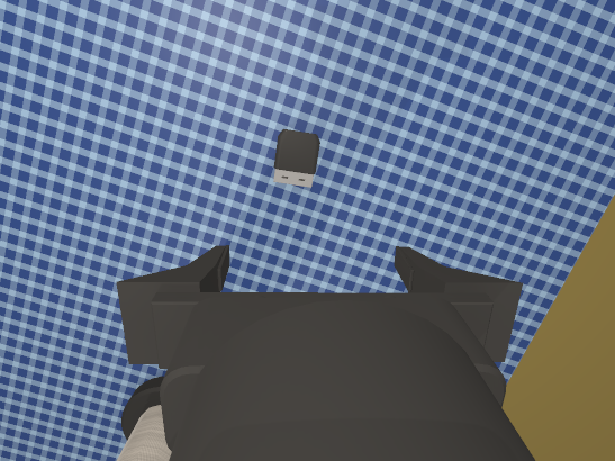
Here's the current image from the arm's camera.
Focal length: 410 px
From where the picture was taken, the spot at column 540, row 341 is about 140.2 centimeters away.
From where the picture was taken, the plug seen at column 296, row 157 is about 33.9 centimeters away.
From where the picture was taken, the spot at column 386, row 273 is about 37.8 centimeters away.
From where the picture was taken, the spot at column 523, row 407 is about 147.4 centimeters away.
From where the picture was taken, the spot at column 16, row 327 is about 39.2 centimeters away.
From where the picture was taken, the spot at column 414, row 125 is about 34.2 centimeters away.
